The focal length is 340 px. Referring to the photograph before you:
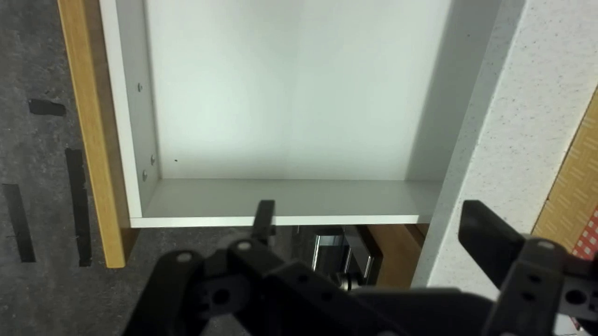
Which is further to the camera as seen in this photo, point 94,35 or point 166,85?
point 166,85

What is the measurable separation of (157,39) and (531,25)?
0.363 metres

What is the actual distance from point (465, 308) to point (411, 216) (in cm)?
36.4

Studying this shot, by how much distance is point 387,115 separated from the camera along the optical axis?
0.478 meters

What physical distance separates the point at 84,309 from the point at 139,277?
11.71 inches

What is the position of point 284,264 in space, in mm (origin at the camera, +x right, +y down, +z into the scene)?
(-5, 28, 100)

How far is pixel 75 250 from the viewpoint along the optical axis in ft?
4.354

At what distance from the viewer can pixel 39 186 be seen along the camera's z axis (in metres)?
1.191

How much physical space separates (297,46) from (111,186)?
260 millimetres

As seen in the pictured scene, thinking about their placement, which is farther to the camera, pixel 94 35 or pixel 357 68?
pixel 357 68

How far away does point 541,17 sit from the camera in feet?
0.926

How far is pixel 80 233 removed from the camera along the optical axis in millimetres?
1296

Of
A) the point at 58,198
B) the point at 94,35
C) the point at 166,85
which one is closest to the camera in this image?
the point at 94,35

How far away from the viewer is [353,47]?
1.411ft

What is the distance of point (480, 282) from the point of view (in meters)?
0.415

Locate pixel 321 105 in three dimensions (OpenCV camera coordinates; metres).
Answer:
(0.028, -0.085, 0.458)

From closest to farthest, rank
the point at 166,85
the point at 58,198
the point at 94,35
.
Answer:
1. the point at 94,35
2. the point at 166,85
3. the point at 58,198

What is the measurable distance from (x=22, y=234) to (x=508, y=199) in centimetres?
155.0

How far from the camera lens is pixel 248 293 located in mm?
114

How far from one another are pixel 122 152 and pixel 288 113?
20.9 centimetres

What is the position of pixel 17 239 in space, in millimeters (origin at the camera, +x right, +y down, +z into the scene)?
(-1048, 262, 1269)

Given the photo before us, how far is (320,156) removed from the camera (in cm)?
49.2
